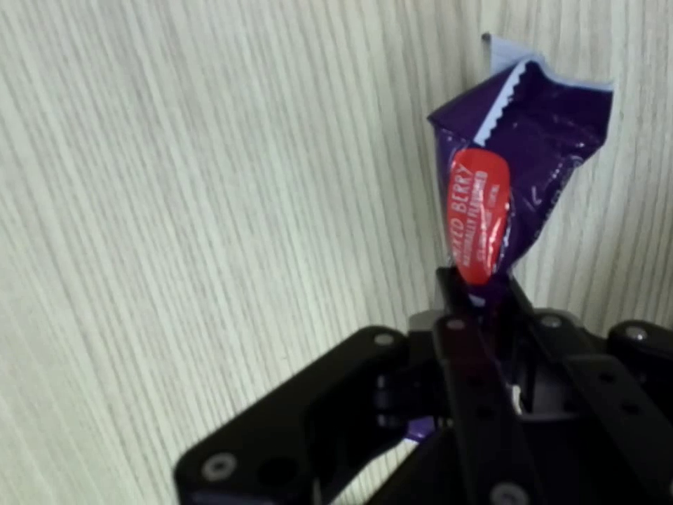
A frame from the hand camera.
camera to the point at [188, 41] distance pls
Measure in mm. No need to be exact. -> around 174mm
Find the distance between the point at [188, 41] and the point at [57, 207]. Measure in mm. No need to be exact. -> around 81mm
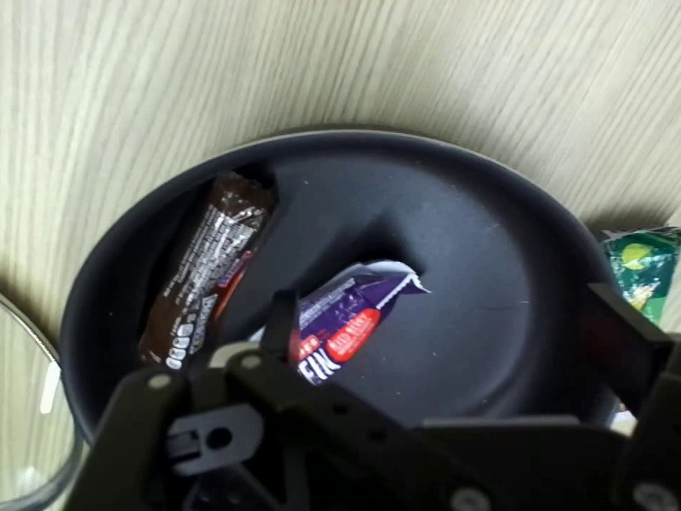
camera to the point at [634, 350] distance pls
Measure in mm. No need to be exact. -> around 130mm
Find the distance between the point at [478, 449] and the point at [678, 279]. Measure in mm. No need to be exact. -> around 270mm
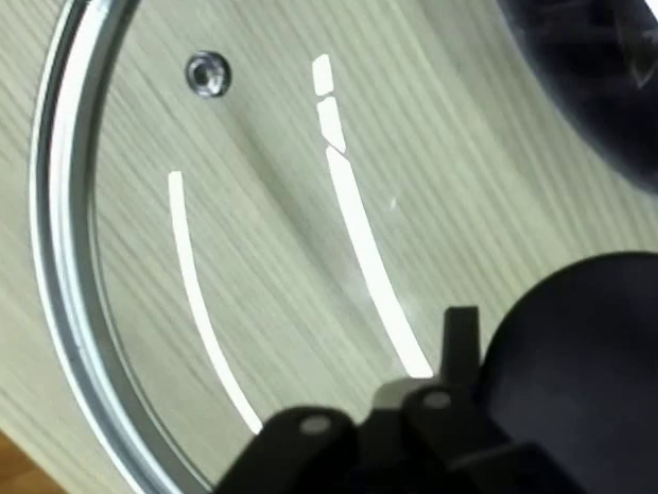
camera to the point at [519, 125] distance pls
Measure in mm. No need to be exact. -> around 289mm
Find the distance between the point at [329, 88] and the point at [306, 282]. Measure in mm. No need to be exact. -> around 85mm
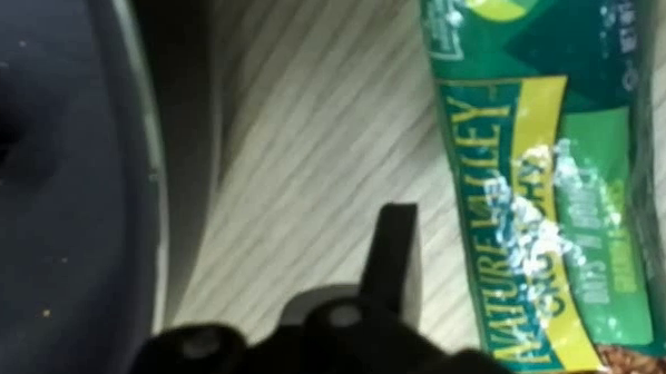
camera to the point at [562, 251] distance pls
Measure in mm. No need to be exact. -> around 151mm
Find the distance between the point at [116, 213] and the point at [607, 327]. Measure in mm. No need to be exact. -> around 120mm
